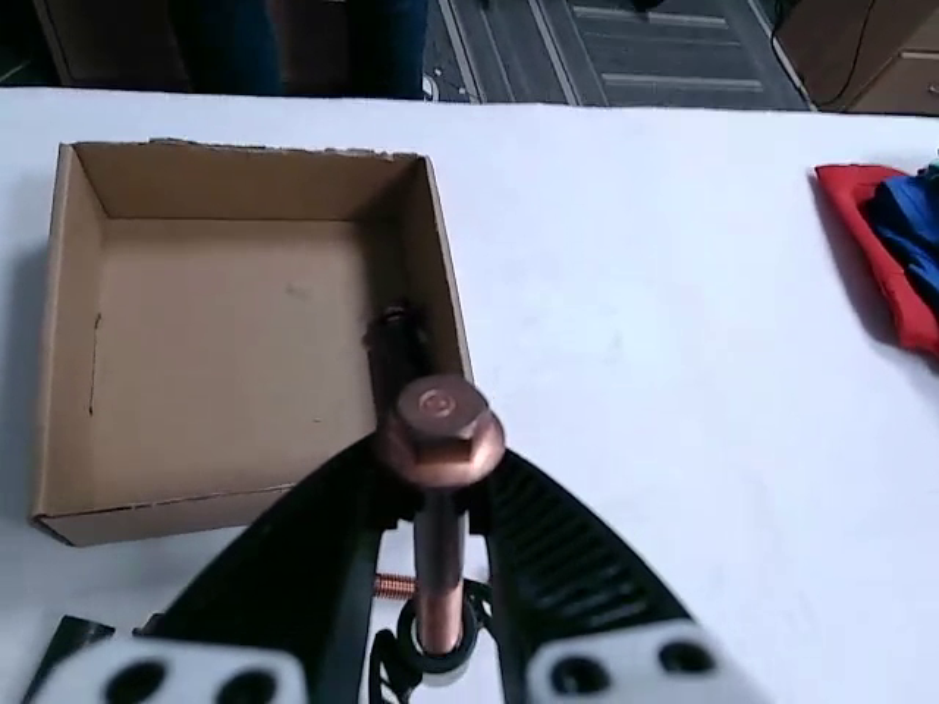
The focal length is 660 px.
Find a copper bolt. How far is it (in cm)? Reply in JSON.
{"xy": [440, 426], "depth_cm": 10.6}
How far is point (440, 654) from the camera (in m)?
0.168
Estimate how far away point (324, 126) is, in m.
0.403
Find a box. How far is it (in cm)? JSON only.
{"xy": [235, 323], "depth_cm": 32.7}
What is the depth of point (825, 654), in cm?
31.6
